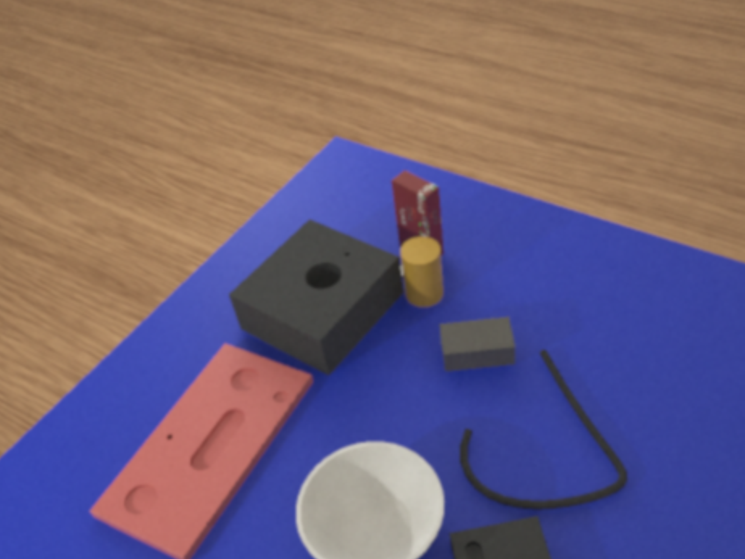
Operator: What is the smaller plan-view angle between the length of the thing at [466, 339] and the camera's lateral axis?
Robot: 2°.
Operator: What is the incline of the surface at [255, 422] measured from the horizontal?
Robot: 0°.
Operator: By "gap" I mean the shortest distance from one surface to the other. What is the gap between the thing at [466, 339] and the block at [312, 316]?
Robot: 0.06 meters.
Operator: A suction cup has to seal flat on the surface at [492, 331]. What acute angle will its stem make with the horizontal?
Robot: 90°.
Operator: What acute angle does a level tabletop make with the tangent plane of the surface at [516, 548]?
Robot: 0°.
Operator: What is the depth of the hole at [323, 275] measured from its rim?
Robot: 0.02 meters.
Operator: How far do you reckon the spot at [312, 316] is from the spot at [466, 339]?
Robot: 0.13 meters.
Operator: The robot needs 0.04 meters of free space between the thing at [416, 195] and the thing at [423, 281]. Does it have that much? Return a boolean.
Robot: False
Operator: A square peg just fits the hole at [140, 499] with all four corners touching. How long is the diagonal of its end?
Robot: 0.03 meters.
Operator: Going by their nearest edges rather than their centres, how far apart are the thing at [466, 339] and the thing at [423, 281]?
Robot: 0.04 meters.
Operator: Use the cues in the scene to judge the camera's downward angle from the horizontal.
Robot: 45°.
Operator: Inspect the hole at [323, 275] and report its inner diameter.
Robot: 0.03 meters.
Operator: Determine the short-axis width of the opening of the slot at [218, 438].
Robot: 0.02 meters.
